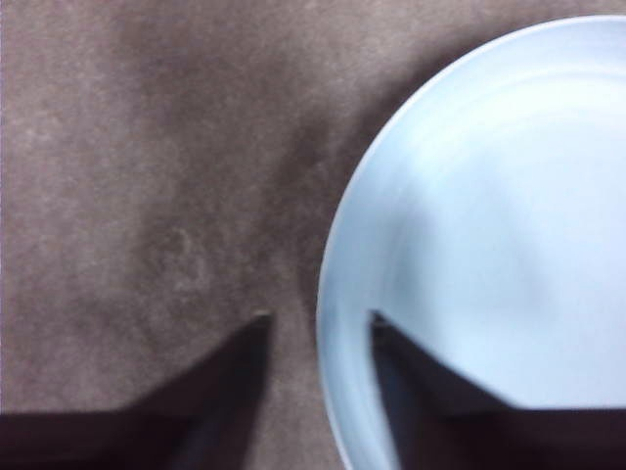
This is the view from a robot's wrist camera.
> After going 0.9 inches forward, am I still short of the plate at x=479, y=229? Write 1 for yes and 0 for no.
1
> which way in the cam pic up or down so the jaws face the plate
up
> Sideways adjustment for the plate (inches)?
right 2.3 inches
